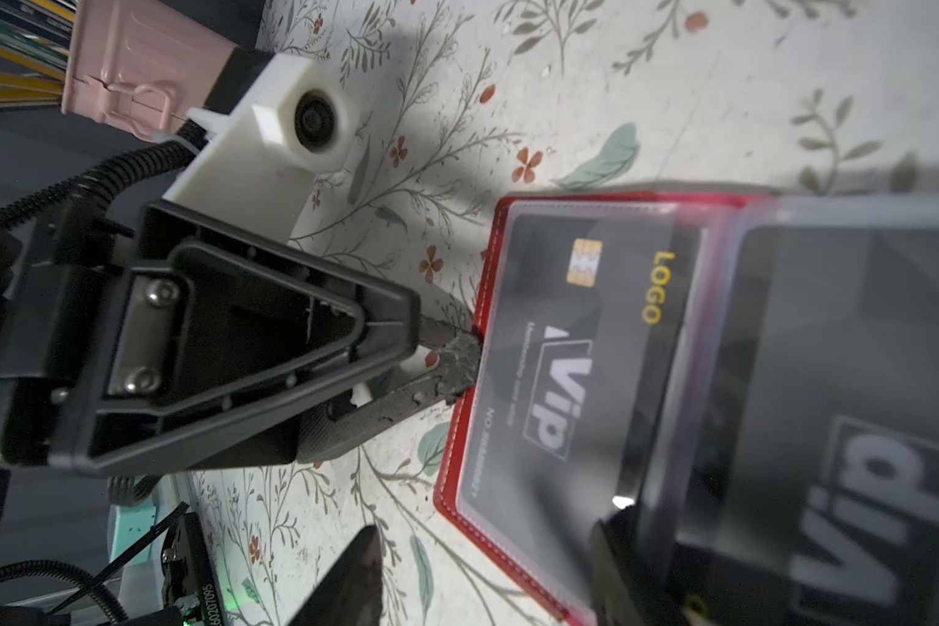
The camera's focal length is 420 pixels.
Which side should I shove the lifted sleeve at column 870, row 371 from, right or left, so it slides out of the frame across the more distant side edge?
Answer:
Right
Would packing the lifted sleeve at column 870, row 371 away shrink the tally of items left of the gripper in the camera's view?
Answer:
No
